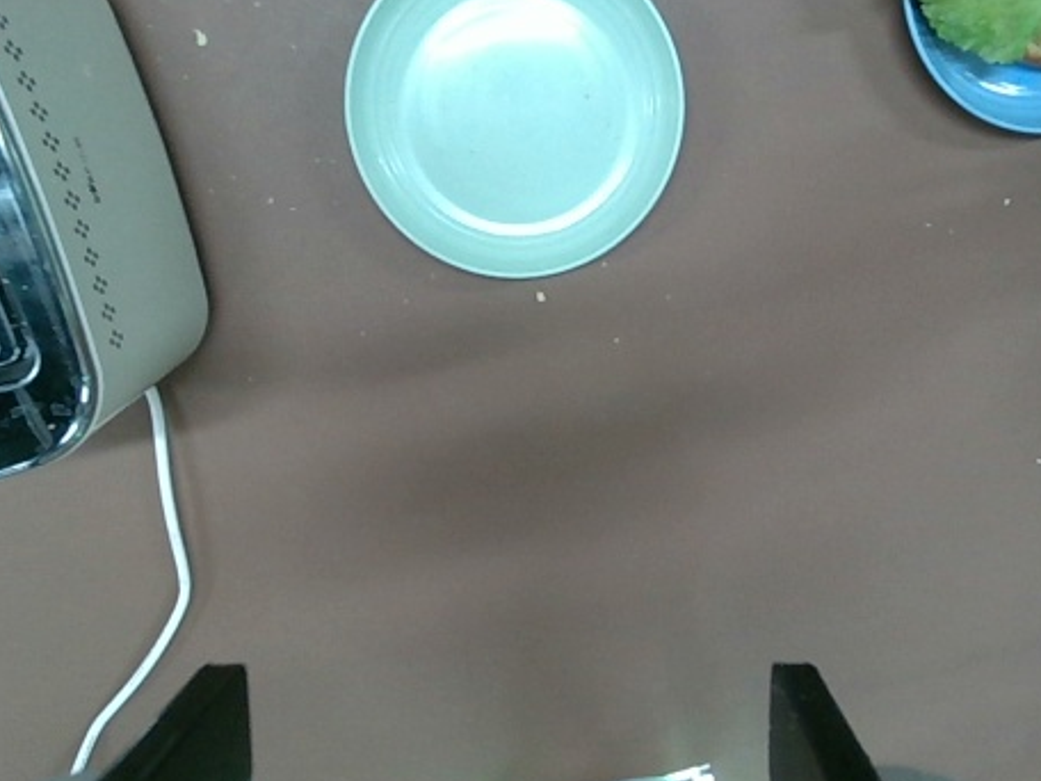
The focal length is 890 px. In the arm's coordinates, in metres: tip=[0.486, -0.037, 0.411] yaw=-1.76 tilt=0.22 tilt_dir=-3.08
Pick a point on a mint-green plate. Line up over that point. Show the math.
Mint-green plate: pixel (512, 99)
Where the gripper would land: (516, 257)
Offset right in the image ≈ 0.001 m
Offset up in the image ≈ 0.096 m
Image right, in the arm's axes = (cos(yaw), sin(yaw)) = (cos(-1.76), sin(-1.76)) = (-0.188, -0.982)
Image up, in the arm's axes = (-sin(yaw), cos(yaw)) = (0.982, -0.188)
Move = offset right · image right + offset up · image up = 0.001 · (-0.188, -0.982) + 0.096 · (0.982, -0.188) = (0.094, -0.019) m
Target = tip + move = (0.486, -0.037) + (0.094, -0.019) = (0.580, -0.056) m
Distance to move = √(0.094² + (-0.019)²) = 0.096 m
Already lined up (within 0.02 m)? 0.096 ≥ 0.02, so no
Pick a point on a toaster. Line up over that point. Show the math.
Toaster: pixel (17, 275)
Where the gripper would land: (516, 257)
Offset right in the image ≈ -0.209 m
Offset up in the image ≈ 0.033 m (as if seen from straight overhead; perspective puts the point's pixel below the landing spot)
Image right, in the arm's axes = (cos(yaw), sin(yaw)) = (cos(-1.76), sin(-1.76)) = (-0.188, -0.982)
Image up, in the arm's axes = (-sin(yaw), cos(yaw)) = (0.982, -0.188)
Move = offset right · image right + offset up · image up = -0.209 · (-0.188, -0.982) + 0.033 · (0.982, -0.188) = (0.072, 0.199) m
Target = tip + move = (0.486, -0.037) + (0.072, 0.199) = (0.558, 0.162) m
Distance to move = √(0.072² + 0.199²) = 0.212 m
Already lined up (within 0.02 m)? 0.212 ≥ 0.02, so no
